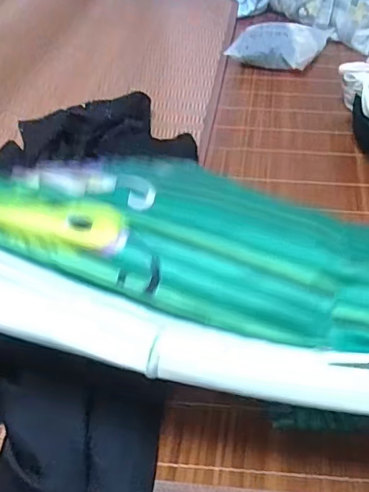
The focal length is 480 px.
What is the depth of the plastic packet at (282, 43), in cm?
100.6
